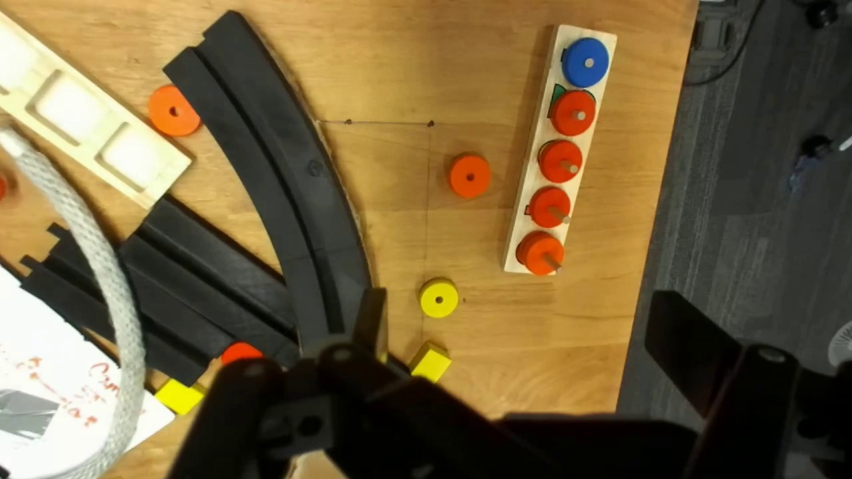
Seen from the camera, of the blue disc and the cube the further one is the cube.
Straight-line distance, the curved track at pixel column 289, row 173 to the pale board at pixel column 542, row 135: 0.213 m.
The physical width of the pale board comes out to 0.049 m.
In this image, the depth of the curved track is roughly 0.370 m.
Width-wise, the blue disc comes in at 0.039 m.
